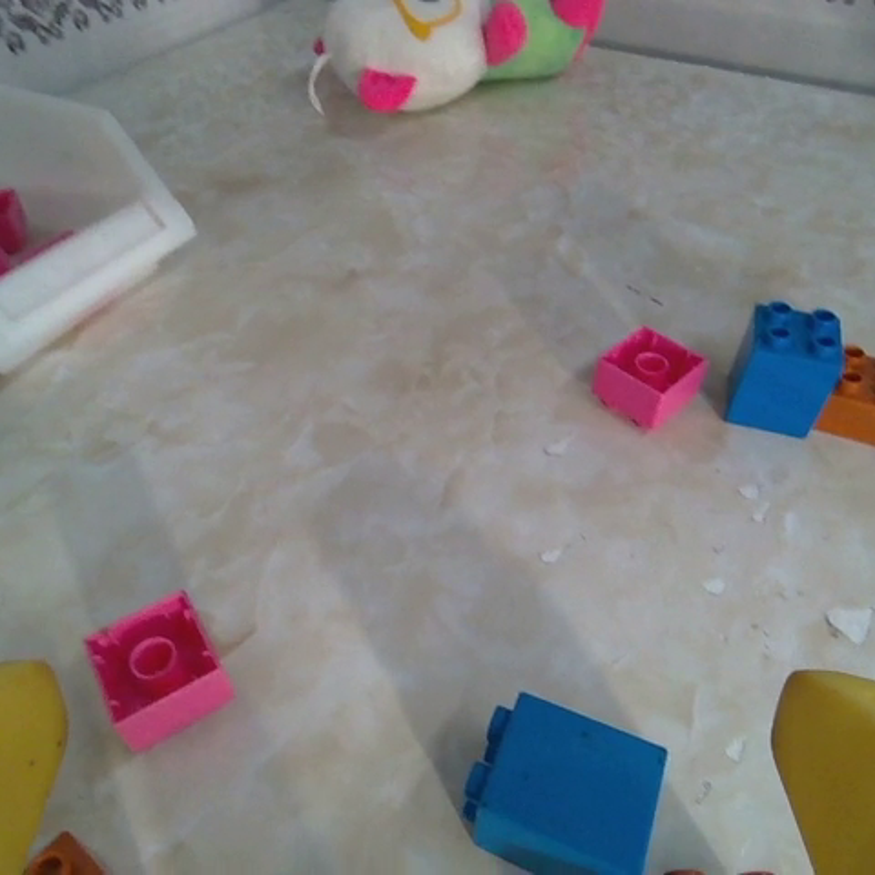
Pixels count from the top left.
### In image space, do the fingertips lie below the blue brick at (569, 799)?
Nope

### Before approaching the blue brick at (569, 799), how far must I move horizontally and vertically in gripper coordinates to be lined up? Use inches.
1.4 inches right, then 3.0 inches down

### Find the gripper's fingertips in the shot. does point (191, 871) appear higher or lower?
Lower

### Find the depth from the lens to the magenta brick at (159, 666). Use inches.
8.3 inches

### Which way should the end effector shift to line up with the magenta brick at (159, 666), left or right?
Left

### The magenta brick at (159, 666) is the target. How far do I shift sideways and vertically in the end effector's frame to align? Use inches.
3.0 inches left, then 3.1 inches down

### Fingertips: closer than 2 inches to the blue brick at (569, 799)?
Nope

